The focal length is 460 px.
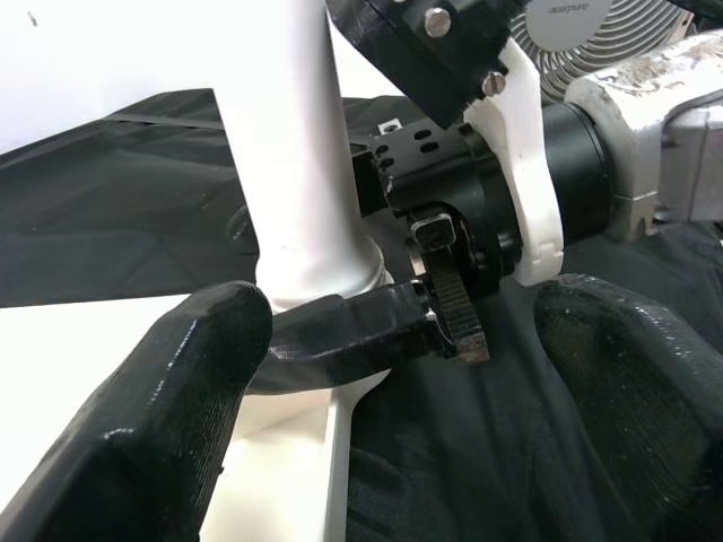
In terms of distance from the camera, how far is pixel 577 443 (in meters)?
0.17

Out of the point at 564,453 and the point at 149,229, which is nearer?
the point at 564,453

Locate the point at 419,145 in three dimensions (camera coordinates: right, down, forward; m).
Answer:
(0.017, -0.038, 0.141)

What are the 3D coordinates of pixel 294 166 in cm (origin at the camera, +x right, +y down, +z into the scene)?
(-2.1, -3.0, 13.6)

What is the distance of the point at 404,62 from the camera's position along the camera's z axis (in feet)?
0.33

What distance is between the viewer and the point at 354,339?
12.8cm

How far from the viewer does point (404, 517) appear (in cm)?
15.5

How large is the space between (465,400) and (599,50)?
36.7 centimetres

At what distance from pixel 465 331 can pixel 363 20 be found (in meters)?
0.08

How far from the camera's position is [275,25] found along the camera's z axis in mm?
117

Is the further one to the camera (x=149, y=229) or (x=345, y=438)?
(x=149, y=229)

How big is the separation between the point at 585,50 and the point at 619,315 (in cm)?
41.4

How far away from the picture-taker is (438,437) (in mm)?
175

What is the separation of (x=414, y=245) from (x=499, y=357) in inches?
3.35

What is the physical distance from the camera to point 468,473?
0.537 feet

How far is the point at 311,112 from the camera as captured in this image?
0.426 ft

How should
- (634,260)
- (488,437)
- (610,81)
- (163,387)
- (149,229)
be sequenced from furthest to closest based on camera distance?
(149,229)
(634,260)
(488,437)
(610,81)
(163,387)

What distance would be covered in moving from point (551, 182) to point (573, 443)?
98mm

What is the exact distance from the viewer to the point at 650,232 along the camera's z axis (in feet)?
0.44

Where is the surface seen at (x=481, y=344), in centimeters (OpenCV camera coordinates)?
(3.1, 2.0, 12.4)

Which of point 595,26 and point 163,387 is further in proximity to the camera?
point 595,26

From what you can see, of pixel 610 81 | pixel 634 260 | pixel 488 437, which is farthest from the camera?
pixel 634 260

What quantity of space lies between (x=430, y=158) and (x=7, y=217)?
0.37 meters
